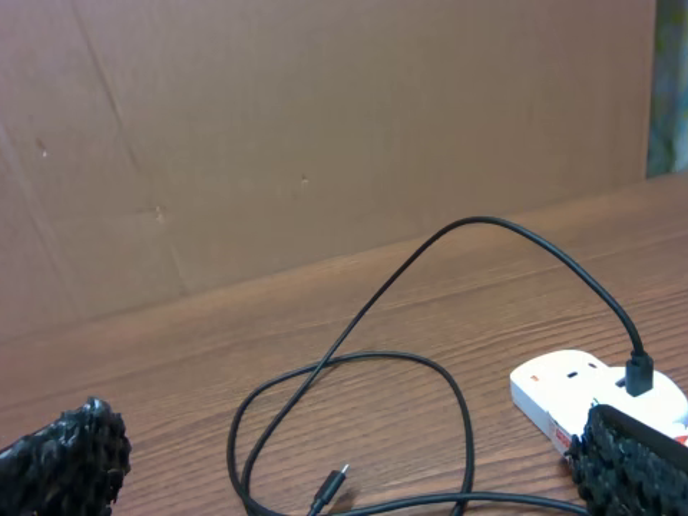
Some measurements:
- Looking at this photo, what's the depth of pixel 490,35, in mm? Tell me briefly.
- Around 550mm.
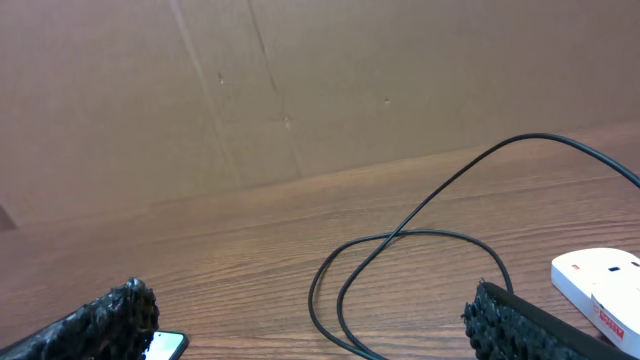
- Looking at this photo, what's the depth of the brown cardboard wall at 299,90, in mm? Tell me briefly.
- Around 594mm.
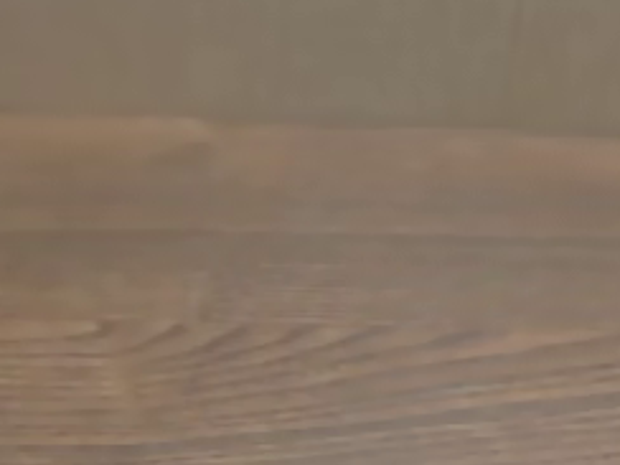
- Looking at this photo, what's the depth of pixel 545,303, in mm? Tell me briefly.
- Around 425mm.
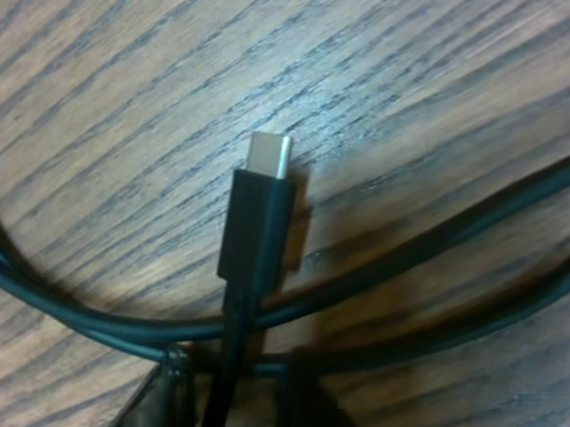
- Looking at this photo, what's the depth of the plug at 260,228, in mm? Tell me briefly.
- Around 79mm.
